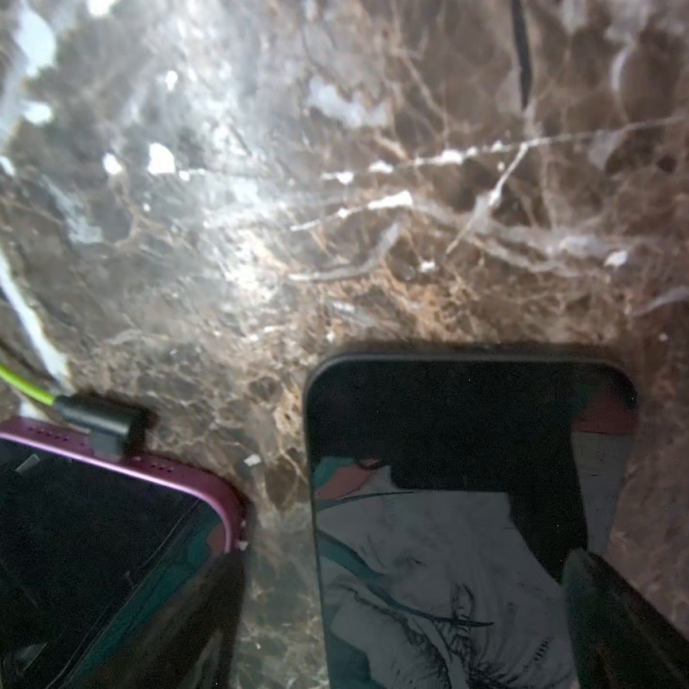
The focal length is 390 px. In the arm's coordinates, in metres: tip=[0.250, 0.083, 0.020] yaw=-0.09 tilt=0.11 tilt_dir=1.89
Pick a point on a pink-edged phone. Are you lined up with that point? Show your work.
Pink-edged phone: pixel (113, 544)
Where the gripper would land: (401, 553)
Gap right in the image ≈ -0.080 m
Gap up in the image ≈ -0.003 m
Image right, in the arm's axes = (cos(yaw), sin(yaw)) = (cos(-0.09), sin(-0.09)) = (0.996, -0.090)
Image up, in the arm's axes = (-sin(yaw), cos(yaw)) = (0.090, 0.996)
Move = gap right * image right + gap up * image up = -0.080 * (0.996, -0.090) + (-0.003) * (0.090, 0.996) = (-0.080, 0.004) m
New position = tip + move = (0.250, 0.083) + (-0.080, 0.004) = (0.170, 0.087) m
Length of the move = sqrt((-0.080)^2 + 0.004^2) = 0.080 m
Lined up (within 0.02 m)? 0.080 >= 0.02, so no
